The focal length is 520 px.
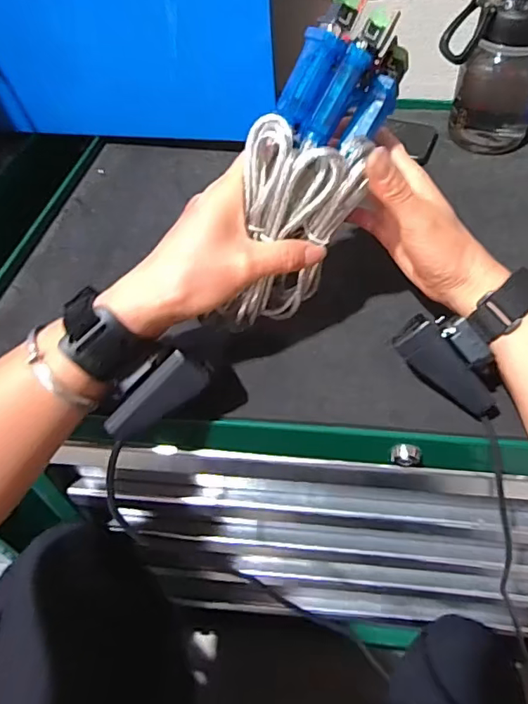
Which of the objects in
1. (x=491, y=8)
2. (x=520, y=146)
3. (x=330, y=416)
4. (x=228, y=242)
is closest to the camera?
(x=228, y=242)

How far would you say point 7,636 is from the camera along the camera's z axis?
0.518m

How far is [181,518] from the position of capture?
0.576m

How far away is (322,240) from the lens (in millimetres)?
337

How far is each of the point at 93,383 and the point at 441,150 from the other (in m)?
0.466

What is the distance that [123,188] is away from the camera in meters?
0.548

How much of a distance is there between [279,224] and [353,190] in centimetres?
5.2

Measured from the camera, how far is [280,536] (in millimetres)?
596

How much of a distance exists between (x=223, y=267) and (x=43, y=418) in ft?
0.447

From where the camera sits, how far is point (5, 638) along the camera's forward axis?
0.517 meters

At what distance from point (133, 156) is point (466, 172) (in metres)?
0.378

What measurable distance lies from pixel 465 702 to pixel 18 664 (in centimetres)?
45.4

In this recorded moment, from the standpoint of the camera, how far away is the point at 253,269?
31.2 cm

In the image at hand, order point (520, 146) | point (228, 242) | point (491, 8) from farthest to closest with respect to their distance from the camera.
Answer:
point (520, 146) > point (491, 8) > point (228, 242)

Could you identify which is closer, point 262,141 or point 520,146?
point 262,141

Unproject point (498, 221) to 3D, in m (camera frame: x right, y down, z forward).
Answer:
(0.235, -0.132, 0.480)

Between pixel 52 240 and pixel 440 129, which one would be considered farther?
pixel 440 129

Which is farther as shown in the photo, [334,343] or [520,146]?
[520,146]

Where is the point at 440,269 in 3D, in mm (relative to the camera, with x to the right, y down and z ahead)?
(115, -55, 319)

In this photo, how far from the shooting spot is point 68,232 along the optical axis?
51.0 cm

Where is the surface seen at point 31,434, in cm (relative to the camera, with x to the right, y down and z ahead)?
(-13.2, 4.3, 32.1)

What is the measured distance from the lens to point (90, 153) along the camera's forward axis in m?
0.592

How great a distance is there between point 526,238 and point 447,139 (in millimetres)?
186
